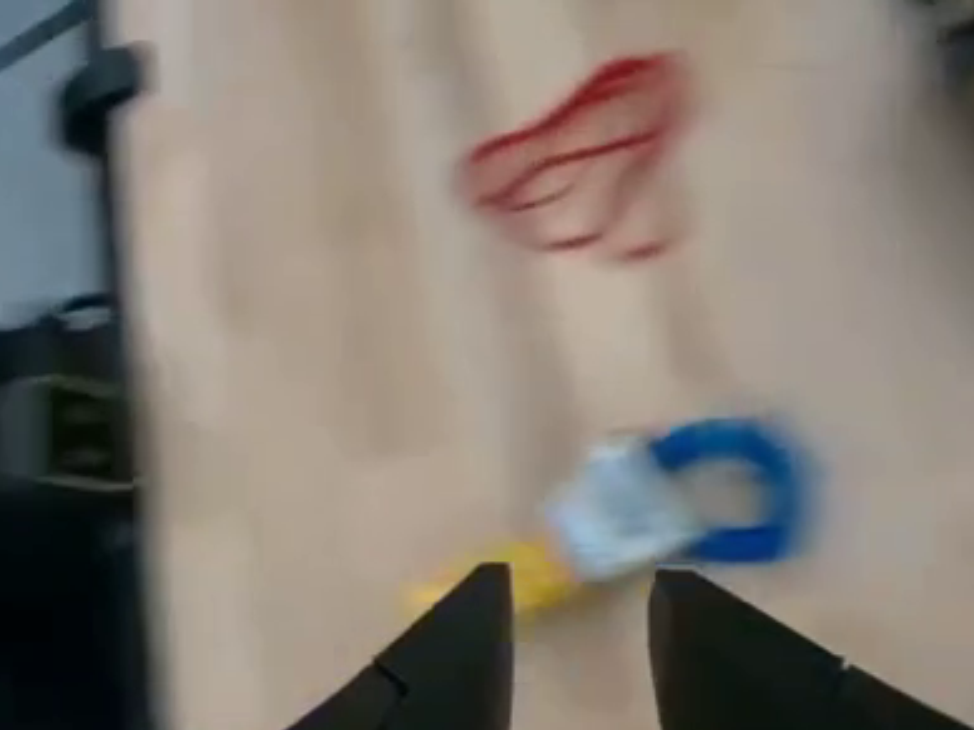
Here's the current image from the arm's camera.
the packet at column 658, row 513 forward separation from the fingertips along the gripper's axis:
124 millimetres
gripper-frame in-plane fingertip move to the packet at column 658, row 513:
right: 37 millimetres, then down: 45 millimetres
